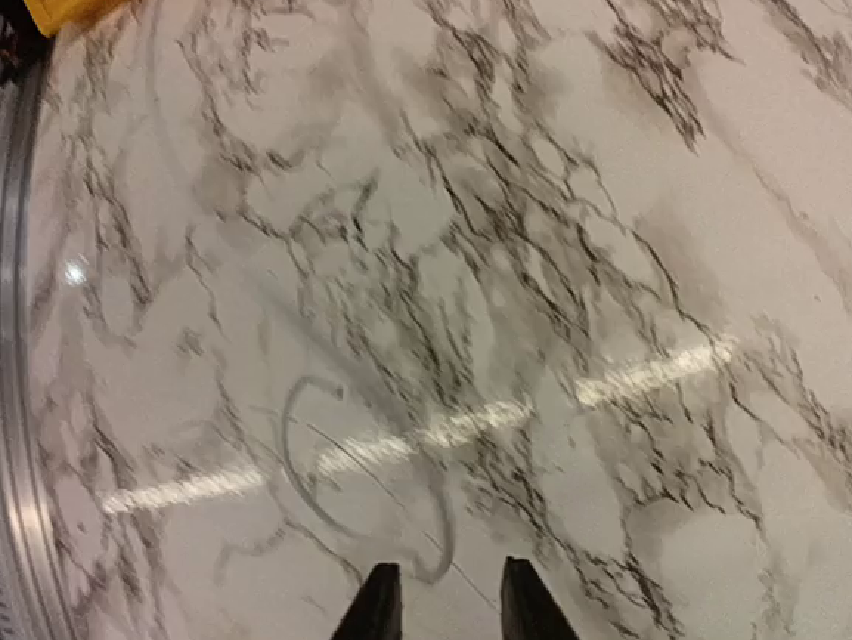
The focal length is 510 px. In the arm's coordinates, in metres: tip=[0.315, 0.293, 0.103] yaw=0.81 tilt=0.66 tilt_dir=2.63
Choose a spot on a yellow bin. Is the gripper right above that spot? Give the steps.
Yellow bin: at (58, 0)
Where the gripper would land: (496, 509)
Gap right in the image ≈ -0.303 m
Gap up in the image ≈ 0.320 m
Image right, in the arm's axes = (cos(yaw), sin(yaw)) = (cos(0.81), sin(0.81)) = (0.689, 0.724)
Image up, in the arm's axes = (-sin(yaw), cos(yaw)) = (-0.724, 0.689)
Move = gap right * image right + gap up * image up = -0.303 * (0.689, 0.724) + 0.320 * (-0.724, 0.689) = (-0.440, 0.001) m
Goal = tip + move = (0.315, 0.293) + (-0.440, 0.001) = (-0.125, 0.294) m
Distance to move = sqrt((-0.440)^2 + 0.001^2) = 0.440 m
Lined up (within 0.02 m)? 0.440 >= 0.02, so no
